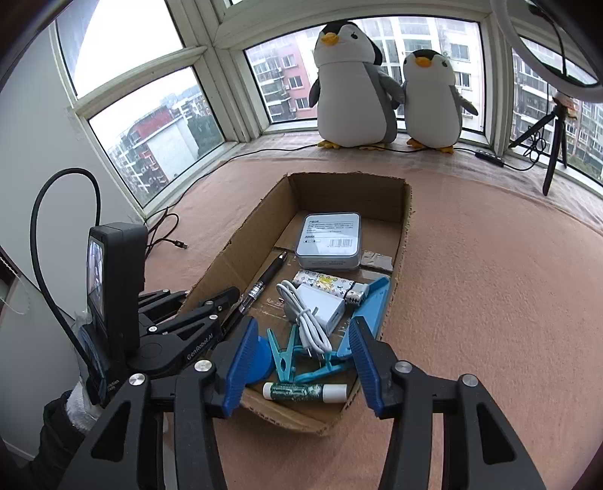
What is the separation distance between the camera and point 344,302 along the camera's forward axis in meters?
0.21

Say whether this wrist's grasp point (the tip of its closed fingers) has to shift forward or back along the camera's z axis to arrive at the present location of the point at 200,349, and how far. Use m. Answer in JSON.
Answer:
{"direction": "forward", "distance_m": 0.024}

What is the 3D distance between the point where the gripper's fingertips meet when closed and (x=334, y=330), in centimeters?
9.0

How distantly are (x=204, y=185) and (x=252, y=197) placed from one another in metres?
0.21

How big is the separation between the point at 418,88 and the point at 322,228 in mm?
347

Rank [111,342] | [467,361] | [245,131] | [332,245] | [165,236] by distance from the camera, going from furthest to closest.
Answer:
[245,131], [165,236], [332,245], [467,361], [111,342]

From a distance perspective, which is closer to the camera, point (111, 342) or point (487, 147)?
point (111, 342)

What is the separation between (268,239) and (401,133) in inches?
17.08

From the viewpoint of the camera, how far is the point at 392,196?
25.7 cm

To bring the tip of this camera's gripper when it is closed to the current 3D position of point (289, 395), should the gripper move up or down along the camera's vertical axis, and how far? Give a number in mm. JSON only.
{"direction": "down", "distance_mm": 72}

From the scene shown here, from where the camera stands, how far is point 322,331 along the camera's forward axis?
0.18 meters

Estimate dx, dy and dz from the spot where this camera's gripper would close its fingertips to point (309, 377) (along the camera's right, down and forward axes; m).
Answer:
(0.004, 0.056, 0.041)

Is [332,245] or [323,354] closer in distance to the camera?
[323,354]

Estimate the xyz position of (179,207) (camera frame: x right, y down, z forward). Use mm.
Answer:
(-300, -130, 499)

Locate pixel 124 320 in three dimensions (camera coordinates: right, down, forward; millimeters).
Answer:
(-108, 36, 108)

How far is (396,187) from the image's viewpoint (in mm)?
245

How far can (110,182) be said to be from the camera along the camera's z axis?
375 millimetres

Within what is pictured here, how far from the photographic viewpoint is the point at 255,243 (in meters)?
0.28

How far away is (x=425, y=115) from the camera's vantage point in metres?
0.34

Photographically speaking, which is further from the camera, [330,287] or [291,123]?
[291,123]

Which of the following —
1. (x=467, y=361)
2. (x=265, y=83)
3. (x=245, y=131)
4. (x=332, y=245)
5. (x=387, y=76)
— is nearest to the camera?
(x=467, y=361)

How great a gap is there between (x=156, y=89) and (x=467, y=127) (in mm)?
818

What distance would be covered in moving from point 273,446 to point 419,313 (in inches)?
7.24

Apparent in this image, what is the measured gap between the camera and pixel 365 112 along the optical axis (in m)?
0.38

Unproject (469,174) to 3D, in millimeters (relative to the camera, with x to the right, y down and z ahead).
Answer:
(297, -155, 315)

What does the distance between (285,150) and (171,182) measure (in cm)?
34.2

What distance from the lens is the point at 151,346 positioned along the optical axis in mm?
129
